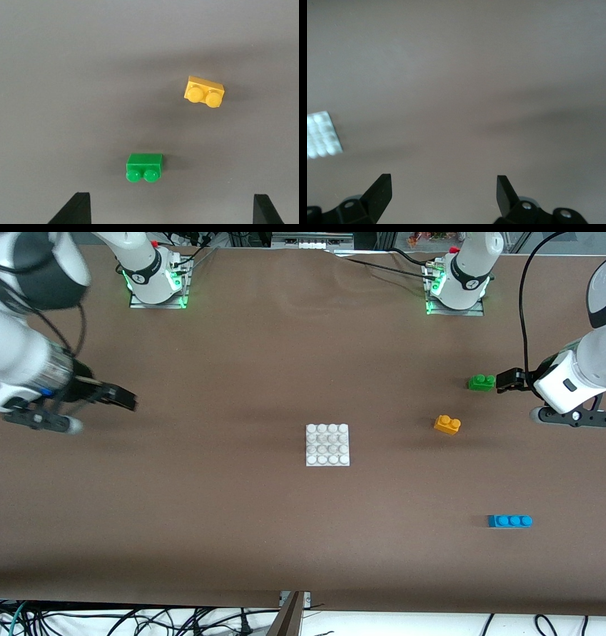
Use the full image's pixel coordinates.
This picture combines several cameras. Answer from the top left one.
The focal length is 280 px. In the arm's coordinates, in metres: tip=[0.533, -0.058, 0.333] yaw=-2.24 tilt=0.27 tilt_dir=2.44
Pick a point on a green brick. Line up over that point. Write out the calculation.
Green brick: pixel (144, 168)
Spot straight below the gripper: (185, 63)
Error right in the image: about -0.078 m
Error up in the image: about -0.183 m
Image right, in the arm's axes = (cos(yaw), sin(yaw)) = (cos(-2.24), sin(-2.24)) = (-0.620, -0.784)
Image up, in the arm's axes = (-sin(yaw), cos(yaw)) = (0.784, -0.620)
Move = error right * image right + error up * image up = -0.078 * (-0.620, -0.784) + (-0.183) * (0.784, -0.620) = (-0.095, 0.175) m
Target = tip + move = (0.533, -0.058) + (-0.095, 0.175) = (0.438, 0.117) m
Distance to move = sqrt((-0.095)^2 + 0.175^2) = 0.199 m
Lined up to begin with (within 0.02 m)? 0.199 >= 0.02, so no
